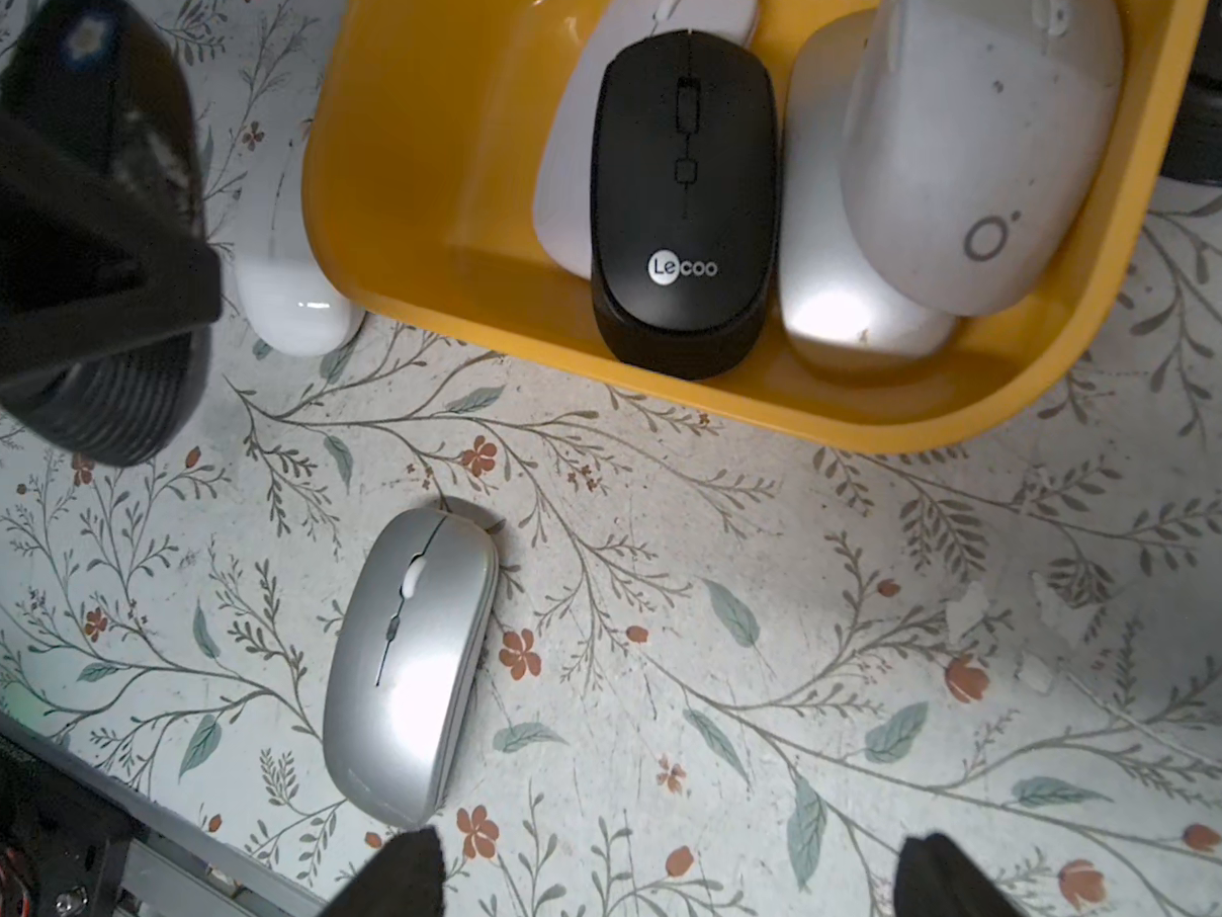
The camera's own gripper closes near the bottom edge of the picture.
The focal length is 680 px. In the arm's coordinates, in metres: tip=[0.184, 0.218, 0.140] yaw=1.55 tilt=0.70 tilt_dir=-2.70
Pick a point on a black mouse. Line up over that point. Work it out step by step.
Black mouse: at (688, 115)
Where the gripper would land: (829, 712)
Offset right in the picture ~ -0.025 m
Offset up in the picture ~ 0.161 m
Picture right, in the arm's axes = (cos(yaw), sin(yaw)) = (cos(1.55), sin(1.55)) = (0.021, 1.000)
Picture up, in the arm's axes = (-sin(yaw), cos(yaw)) = (-1.000, 0.021)
Move = offset right * picture right + offset up * picture up = -0.025 * (0.021, 1.000) + 0.161 * (-1.000, 0.021) = (-0.162, -0.022) m
Goal = tip + move = (0.184, 0.218) + (-0.162, -0.022) = (0.022, 0.196) m
Distance to move = sqrt((-0.162)**2 + (-0.022)**2) = 0.163 m
Lined up before the move (within 0.02 m)? 0.163 >= 0.02, so no
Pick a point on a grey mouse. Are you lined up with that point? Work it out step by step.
Grey mouse: at (418, 604)
Where the gripper would land: (829, 712)
Offset right in the picture ~ -0.146 m
Offset up in the picture ~ 0.031 m
Picture right, in the arm's axes = (cos(yaw), sin(yaw)) = (cos(1.55), sin(1.55)) = (0.021, 1.000)
Picture up, in the arm's axes = (-sin(yaw), cos(yaw)) = (-1.000, 0.021)
Move = offset right * picture right + offset up * picture up = -0.146 * (0.021, 1.000) + 0.031 * (-1.000, 0.021) = (-0.034, -0.145) m
Goal = tip + move = (0.184, 0.218) + (-0.034, -0.145) = (0.150, 0.073) m
Distance to move = sqrt((-0.034)**2 + (-0.145)**2) = 0.149 m
Lined up (within 0.02 m)? 0.149 >= 0.02, so no
